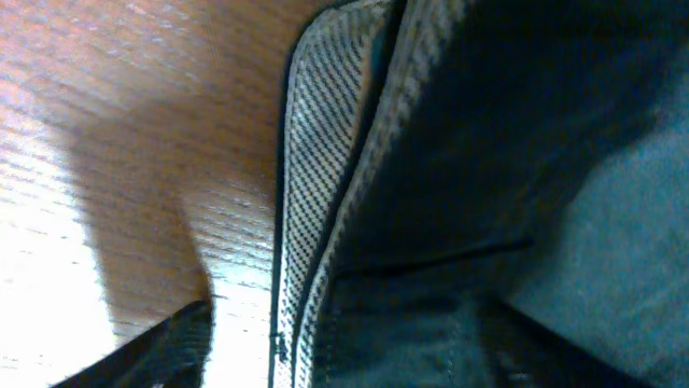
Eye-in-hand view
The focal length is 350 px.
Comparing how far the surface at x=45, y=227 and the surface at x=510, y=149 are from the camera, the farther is the surface at x=510, y=149.
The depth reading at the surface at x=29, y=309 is 8.5 cm.
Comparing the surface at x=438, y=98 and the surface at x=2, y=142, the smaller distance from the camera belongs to the surface at x=2, y=142.
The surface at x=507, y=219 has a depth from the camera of 12.6 cm.
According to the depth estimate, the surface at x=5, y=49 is 6.9 cm from the camera.
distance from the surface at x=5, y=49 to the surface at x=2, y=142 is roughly 1.9 cm
